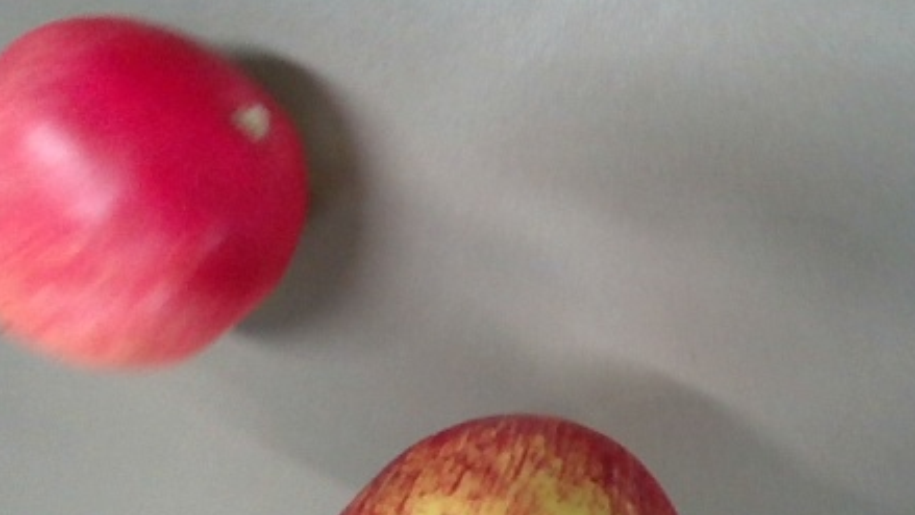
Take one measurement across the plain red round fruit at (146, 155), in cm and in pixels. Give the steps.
Actual span ≈ 7.5 cm
Edges: (5, 329), (224, 61)
Span in the image = √((224 − 5)² + (329 − 61)²) = 346 px
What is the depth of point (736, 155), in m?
0.194
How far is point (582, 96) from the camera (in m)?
0.197
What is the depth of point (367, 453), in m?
0.241
